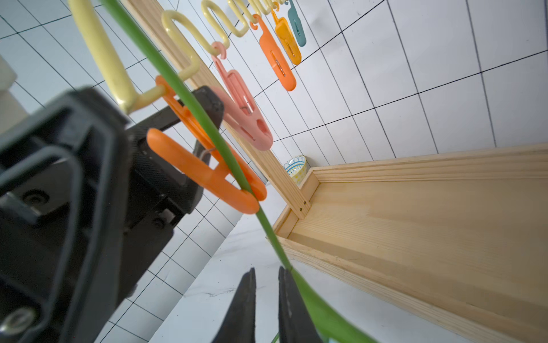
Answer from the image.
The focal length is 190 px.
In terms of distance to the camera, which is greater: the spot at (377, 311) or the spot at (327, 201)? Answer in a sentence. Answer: Checking the spot at (377, 311) against the spot at (327, 201), the farther from the camera turns out to be the spot at (327, 201).
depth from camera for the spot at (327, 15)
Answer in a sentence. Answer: In this image, the depth of the spot at (327, 15) is roughly 37.5 centimetres.
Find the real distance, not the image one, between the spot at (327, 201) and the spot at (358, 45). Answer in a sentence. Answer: The distance separating the spot at (327, 201) and the spot at (358, 45) is roughly 33.4 centimetres.
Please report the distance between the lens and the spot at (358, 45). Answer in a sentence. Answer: The estimated depth of the spot at (358, 45) from the camera is 38.2 centimetres.
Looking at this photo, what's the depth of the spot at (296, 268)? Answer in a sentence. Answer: The distance from the camera to the spot at (296, 268) is 42.2 centimetres.
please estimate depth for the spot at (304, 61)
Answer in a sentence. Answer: Looking through the camera, the spot at (304, 61) is about 46.7 centimetres away.
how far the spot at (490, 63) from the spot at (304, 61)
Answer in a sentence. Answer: The straight-line distance between the spot at (490, 63) and the spot at (304, 61) is 32.2 centimetres.
